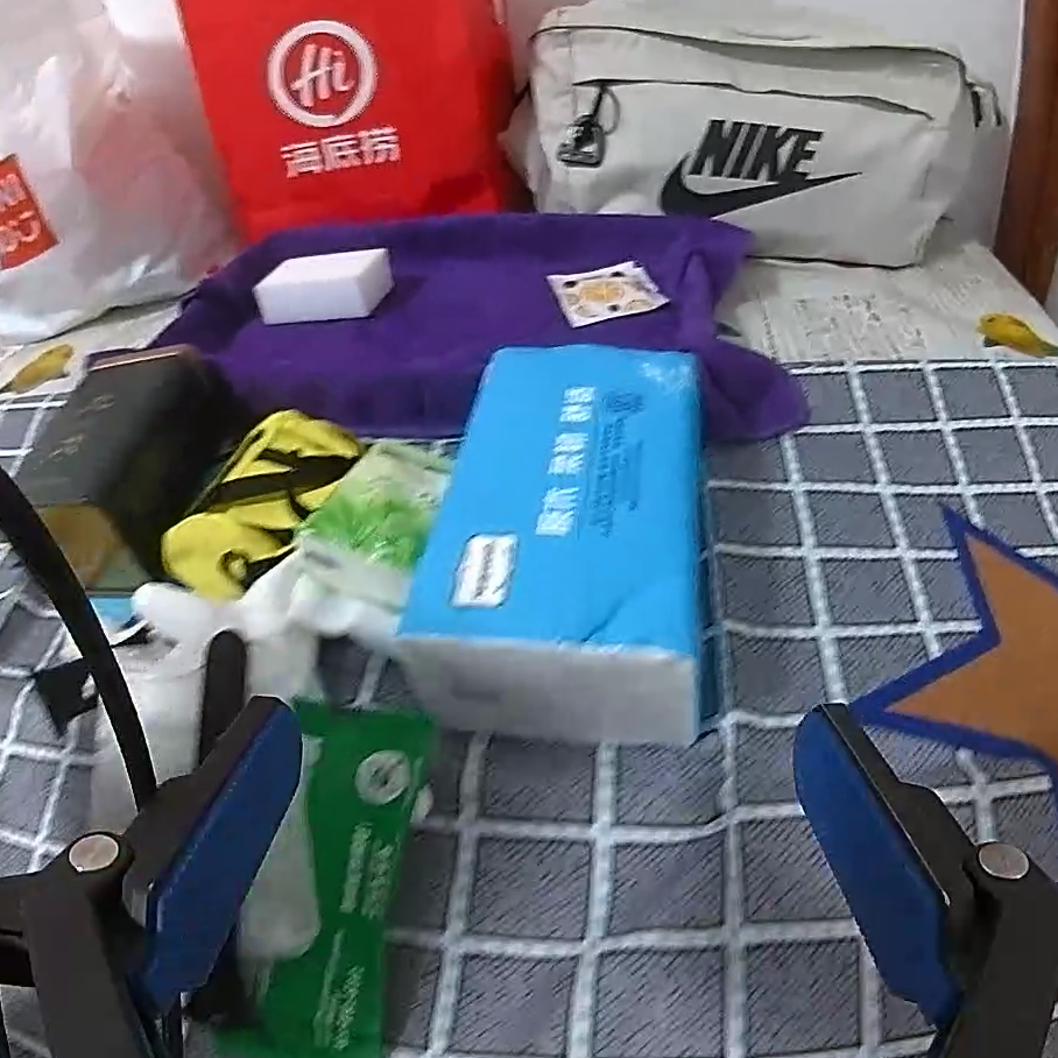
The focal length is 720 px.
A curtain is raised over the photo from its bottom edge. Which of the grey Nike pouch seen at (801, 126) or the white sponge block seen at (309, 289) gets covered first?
the white sponge block
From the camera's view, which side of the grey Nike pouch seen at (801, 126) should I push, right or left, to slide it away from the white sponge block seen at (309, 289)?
left
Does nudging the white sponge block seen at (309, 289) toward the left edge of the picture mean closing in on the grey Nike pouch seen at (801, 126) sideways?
no
